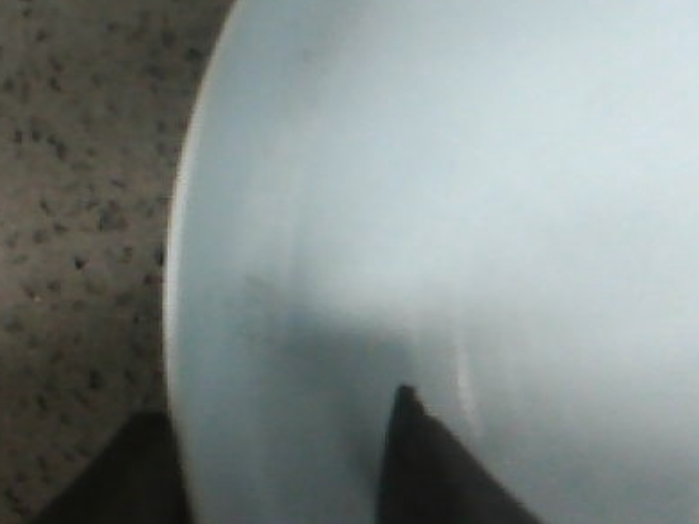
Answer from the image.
Query: Need depth of point (371, 523) from the camera. (Unit: m)
Result: 0.128 m
Query: What's the camera depth reading for point (478, 77), in m?
Result: 0.129 m
Query: How far is point (607, 163) from point (478, 77), in m?
Result: 0.023 m
Query: I want to know how far point (371, 523) is from point (676, 450). (Unit: m)
Result: 0.047 m
Query: Judging from the image, how far is point (93, 200) from point (653, 357), in m?
Result: 0.086 m
Query: Camera distance of point (607, 163), in m?
Result: 0.133 m
